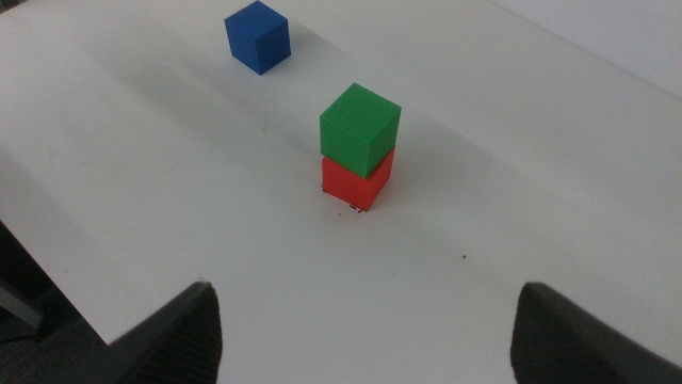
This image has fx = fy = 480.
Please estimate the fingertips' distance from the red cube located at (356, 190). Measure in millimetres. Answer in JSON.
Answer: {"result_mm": 329}
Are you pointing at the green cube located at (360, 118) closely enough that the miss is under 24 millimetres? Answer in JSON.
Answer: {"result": true}
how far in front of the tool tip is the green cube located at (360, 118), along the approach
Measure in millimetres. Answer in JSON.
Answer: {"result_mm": 288}
